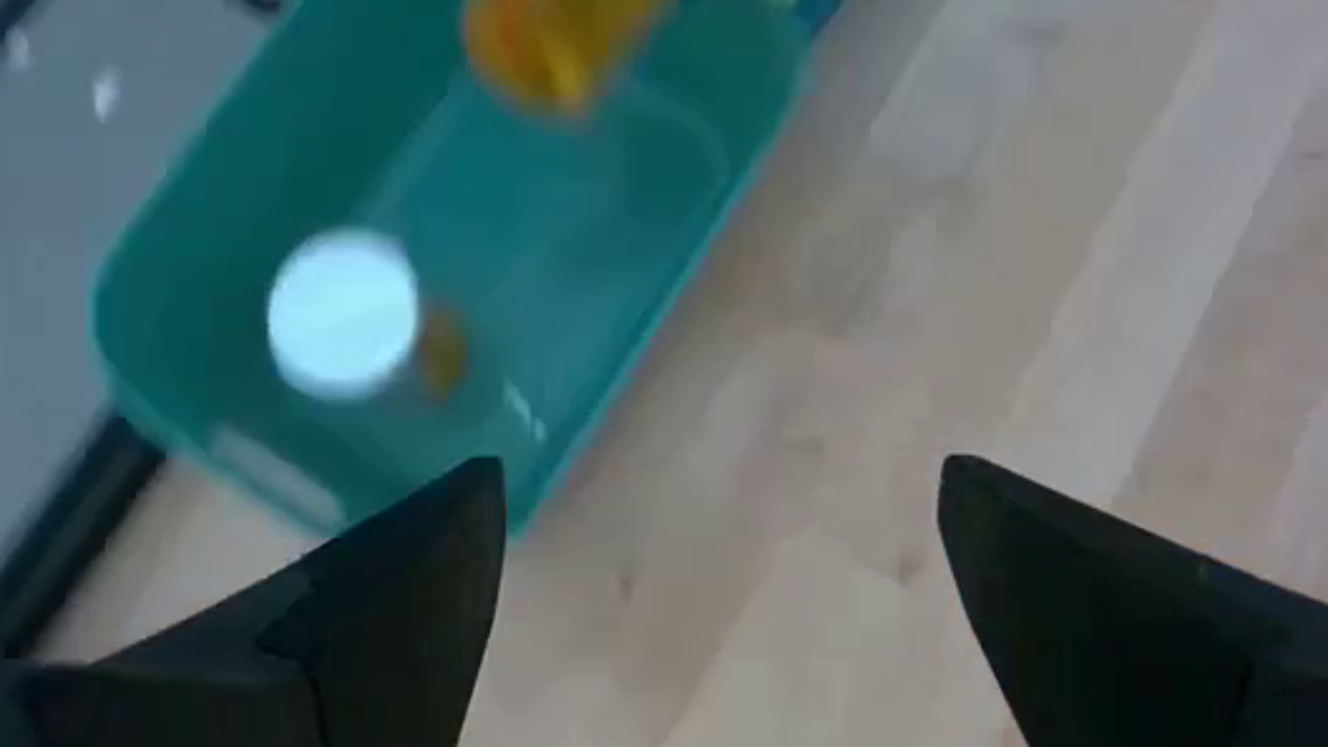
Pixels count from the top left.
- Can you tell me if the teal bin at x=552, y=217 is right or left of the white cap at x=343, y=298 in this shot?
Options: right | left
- right
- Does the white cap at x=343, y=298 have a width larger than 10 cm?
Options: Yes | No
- No
